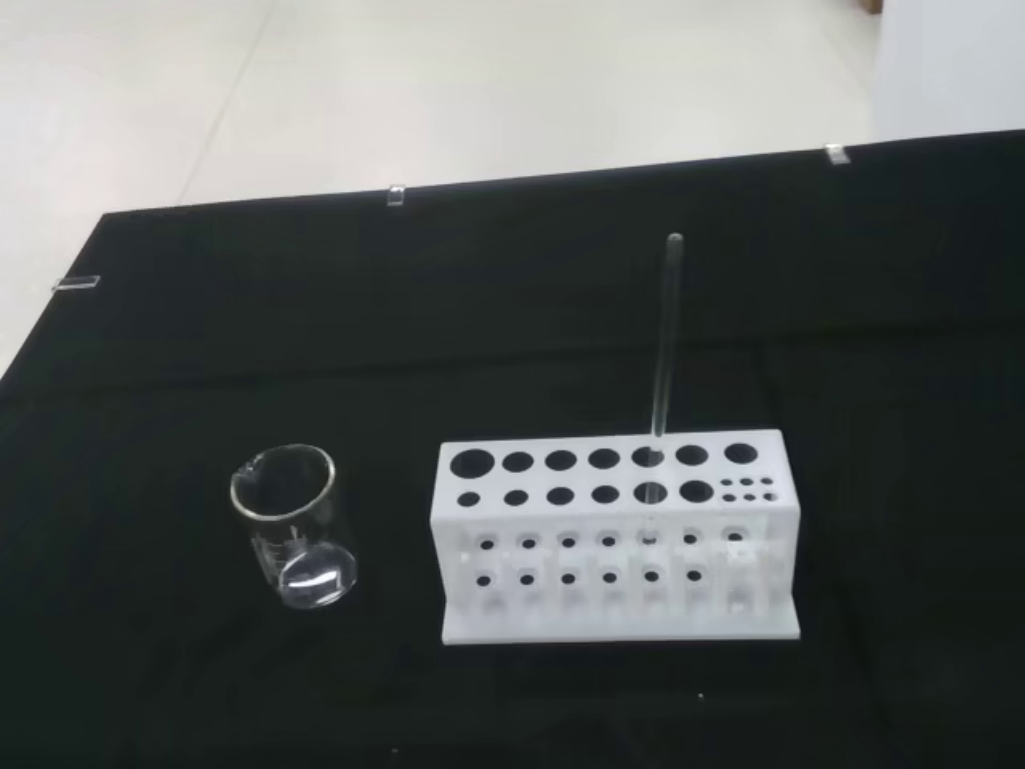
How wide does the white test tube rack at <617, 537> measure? approximately 13.3 centimeters
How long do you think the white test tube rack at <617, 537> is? approximately 22.7 centimeters
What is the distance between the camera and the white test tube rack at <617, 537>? approximately 62.0 centimeters
